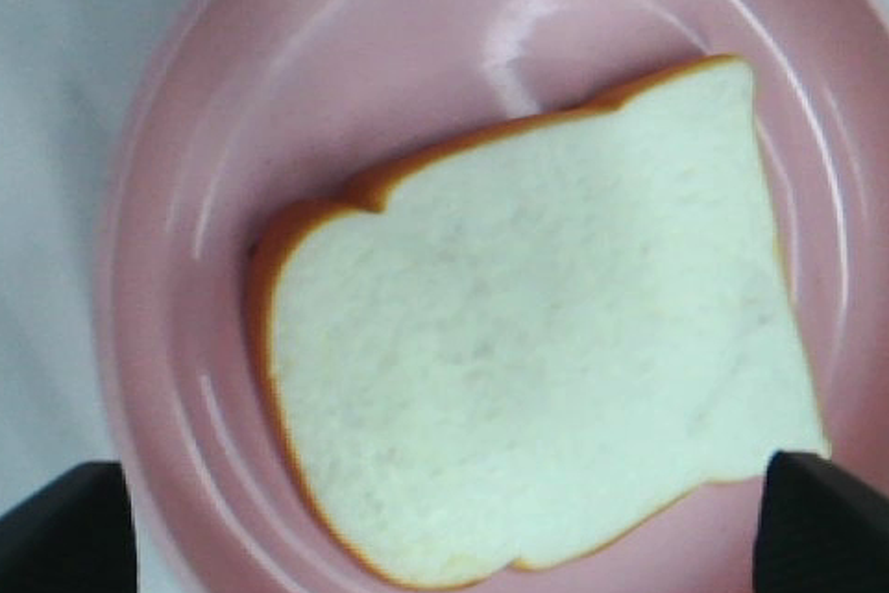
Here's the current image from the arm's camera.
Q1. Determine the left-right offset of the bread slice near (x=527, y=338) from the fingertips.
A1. 2.0 centimeters to the right

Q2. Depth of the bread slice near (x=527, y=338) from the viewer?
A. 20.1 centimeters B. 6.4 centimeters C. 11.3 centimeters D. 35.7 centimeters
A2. A

